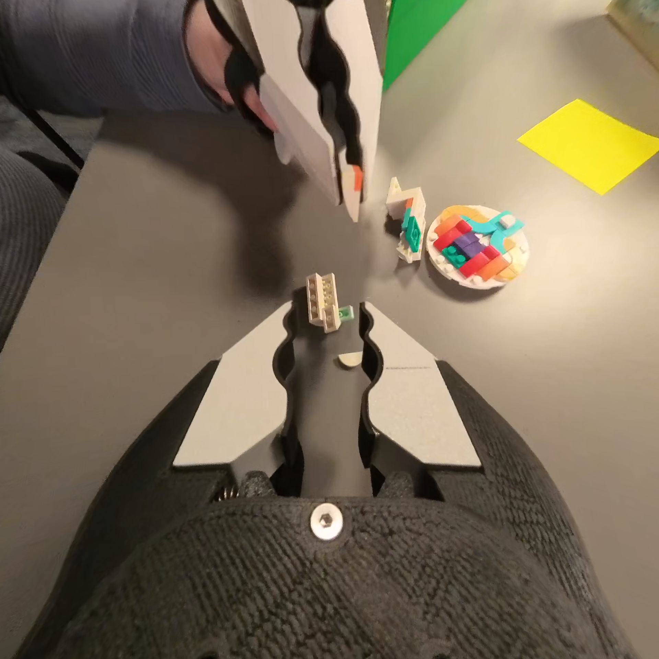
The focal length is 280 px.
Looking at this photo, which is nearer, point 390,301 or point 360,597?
point 360,597

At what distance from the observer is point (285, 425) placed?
7.2 centimetres

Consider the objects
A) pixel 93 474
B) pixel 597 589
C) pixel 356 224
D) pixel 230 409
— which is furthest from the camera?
pixel 356 224

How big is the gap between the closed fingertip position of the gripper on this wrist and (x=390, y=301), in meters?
0.048

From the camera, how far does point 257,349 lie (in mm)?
100

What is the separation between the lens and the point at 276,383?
0.280 ft

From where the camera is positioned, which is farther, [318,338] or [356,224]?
[356,224]

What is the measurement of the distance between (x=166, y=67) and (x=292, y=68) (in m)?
0.156

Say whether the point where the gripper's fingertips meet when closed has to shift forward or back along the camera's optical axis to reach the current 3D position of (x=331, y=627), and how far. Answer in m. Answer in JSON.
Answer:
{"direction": "back", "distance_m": 0.114}

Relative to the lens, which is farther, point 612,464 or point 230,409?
point 612,464

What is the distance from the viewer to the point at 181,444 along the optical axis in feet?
0.222

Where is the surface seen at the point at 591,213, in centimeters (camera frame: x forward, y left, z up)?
(19.8, -18.7, 8.3)

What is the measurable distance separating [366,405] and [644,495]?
169 millimetres

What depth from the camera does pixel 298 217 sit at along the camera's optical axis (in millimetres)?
206

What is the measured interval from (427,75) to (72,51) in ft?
0.975

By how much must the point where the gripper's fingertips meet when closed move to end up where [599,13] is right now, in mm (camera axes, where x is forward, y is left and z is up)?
(129, -276, 309)

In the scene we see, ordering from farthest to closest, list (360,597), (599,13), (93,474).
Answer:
(599,13) → (93,474) → (360,597)

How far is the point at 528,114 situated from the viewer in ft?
0.772

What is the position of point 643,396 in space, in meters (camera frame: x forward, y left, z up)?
(0.153, -0.174, -0.037)

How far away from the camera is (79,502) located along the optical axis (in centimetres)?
14.5

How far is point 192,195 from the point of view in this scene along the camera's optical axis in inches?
8.54

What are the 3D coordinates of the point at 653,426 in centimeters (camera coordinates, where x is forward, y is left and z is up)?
(14.8, -17.3, -5.2)

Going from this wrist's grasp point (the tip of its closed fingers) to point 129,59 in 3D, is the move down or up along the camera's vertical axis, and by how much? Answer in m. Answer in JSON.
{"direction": "up", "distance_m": 0.195}

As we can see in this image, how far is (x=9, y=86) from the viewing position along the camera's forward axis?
25.0 cm

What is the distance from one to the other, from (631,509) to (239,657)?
0.193 meters

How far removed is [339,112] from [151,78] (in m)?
0.184

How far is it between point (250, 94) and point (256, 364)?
0.526 feet
